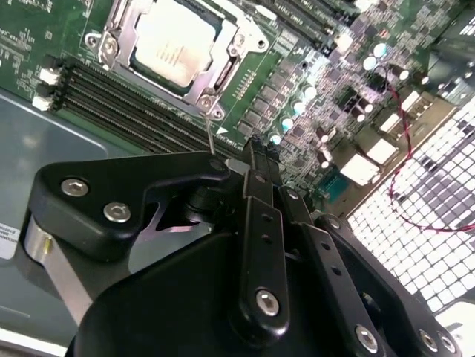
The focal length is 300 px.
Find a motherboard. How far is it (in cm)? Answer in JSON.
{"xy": [294, 74], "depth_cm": 19.9}
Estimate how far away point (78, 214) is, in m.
0.066
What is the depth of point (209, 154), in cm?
11.6
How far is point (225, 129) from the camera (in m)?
0.220
